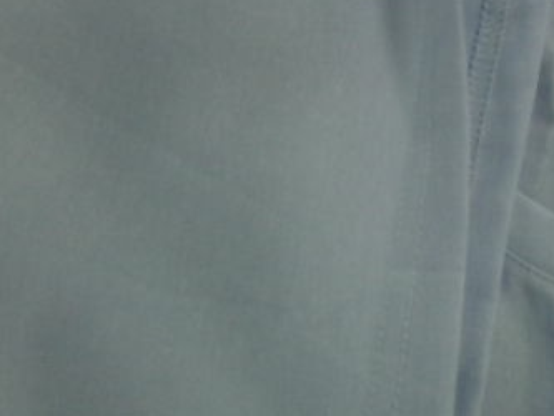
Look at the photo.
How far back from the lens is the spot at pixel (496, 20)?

Approx. 8.8 in.

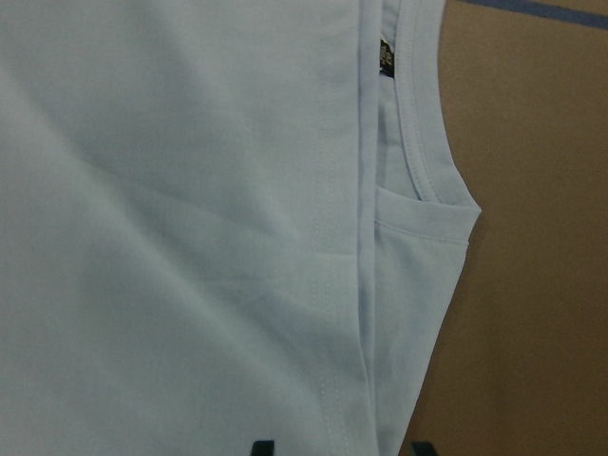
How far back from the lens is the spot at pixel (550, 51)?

Approx. 9.9 in.

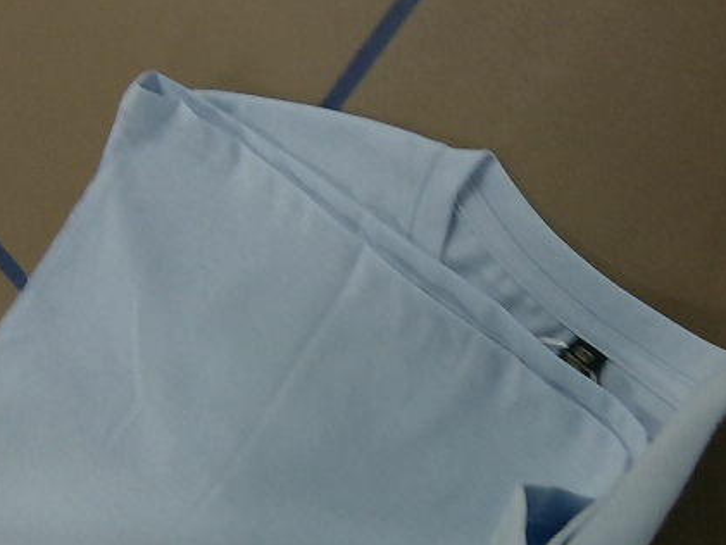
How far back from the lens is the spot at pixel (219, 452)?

Approx. 14.9 in.

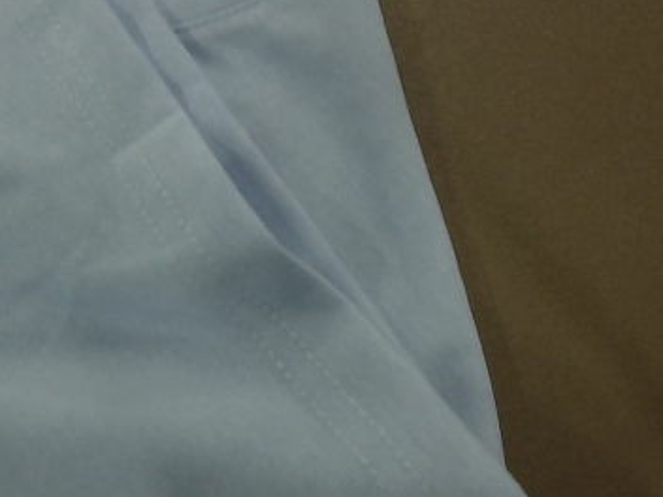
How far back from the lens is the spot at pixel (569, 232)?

Approx. 7.6 in.

